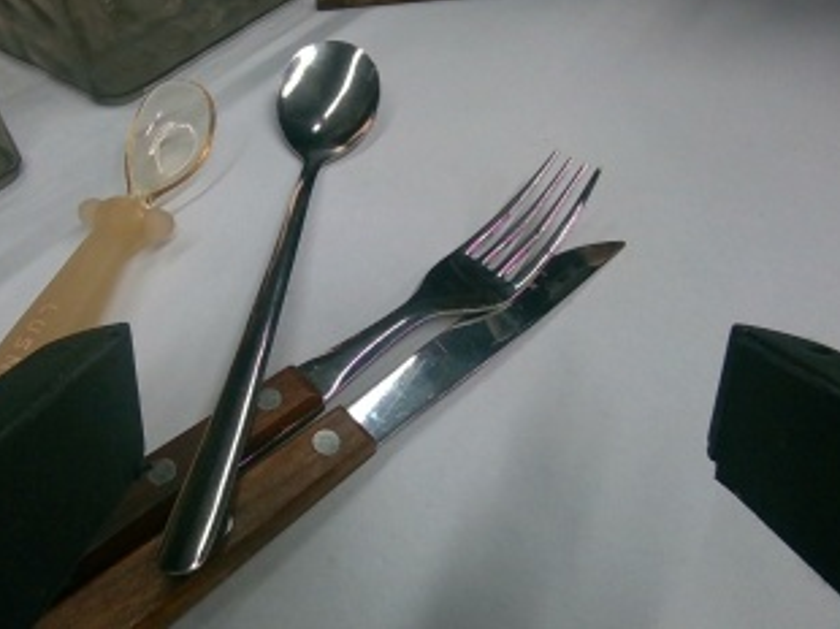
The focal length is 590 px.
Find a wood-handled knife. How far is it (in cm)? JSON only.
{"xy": [312, 445], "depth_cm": 12.6}
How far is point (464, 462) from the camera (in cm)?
13.8
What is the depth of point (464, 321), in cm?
15.8
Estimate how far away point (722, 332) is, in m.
0.168
